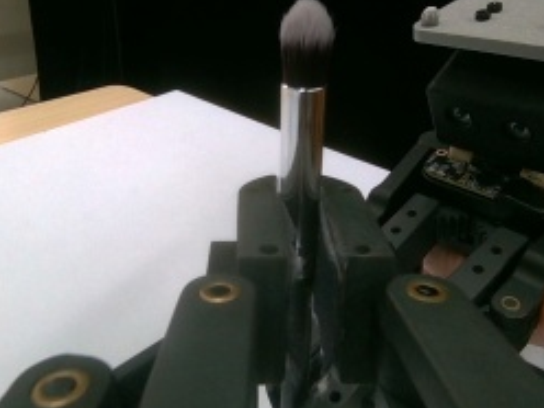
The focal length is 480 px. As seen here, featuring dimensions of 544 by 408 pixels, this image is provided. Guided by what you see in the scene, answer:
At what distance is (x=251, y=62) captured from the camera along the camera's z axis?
112.7 centimetres

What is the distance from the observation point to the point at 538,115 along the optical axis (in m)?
0.137

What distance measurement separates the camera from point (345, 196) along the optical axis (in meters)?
0.095

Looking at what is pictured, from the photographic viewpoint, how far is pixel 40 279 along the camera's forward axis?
0.289 meters

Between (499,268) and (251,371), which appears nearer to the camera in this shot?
(251,371)

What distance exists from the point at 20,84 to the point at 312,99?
87.09 inches

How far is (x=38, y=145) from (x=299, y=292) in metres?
0.405

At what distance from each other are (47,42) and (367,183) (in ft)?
3.807

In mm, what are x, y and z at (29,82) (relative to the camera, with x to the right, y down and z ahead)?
(-1025, -514, 1942)

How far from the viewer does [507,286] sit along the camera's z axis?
140 millimetres

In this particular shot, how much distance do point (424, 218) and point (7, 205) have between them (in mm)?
305

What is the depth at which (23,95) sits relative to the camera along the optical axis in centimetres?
196.6

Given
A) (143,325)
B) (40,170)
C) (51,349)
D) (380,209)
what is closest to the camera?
(380,209)

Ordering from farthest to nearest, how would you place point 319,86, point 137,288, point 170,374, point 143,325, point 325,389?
1. point 137,288
2. point 143,325
3. point 325,389
4. point 319,86
5. point 170,374

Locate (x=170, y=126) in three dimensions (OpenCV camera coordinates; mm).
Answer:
(-112, -86, 515)

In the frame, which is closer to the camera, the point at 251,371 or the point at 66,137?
the point at 251,371

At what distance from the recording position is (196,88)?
1282mm

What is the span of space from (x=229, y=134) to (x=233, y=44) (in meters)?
0.695

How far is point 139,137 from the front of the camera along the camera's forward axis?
47.8 cm

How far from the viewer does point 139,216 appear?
0.365 metres

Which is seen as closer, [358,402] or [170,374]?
[170,374]

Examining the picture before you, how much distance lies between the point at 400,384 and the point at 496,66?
0.382 feet

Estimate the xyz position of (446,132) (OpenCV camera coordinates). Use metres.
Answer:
(0.062, -0.025, 0.170)
